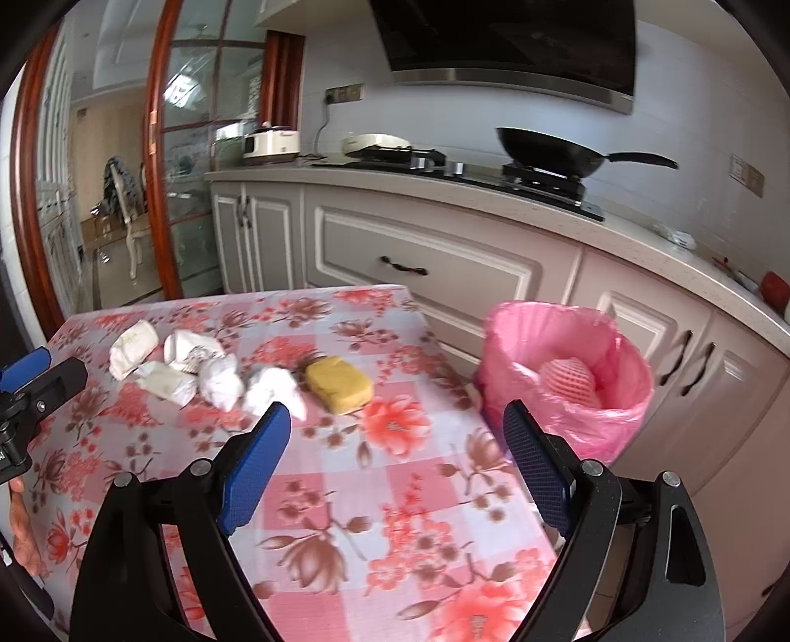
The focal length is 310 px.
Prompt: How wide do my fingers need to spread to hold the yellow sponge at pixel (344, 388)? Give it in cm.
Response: 5.1 centimetres.

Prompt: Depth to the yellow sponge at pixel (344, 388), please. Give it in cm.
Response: 30.1 centimetres.

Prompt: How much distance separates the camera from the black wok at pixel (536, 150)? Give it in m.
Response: 0.571 metres.

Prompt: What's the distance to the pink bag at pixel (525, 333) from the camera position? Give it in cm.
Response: 44.0 centimetres.

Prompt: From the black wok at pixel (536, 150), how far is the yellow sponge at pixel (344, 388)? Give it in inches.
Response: 26.1 inches.

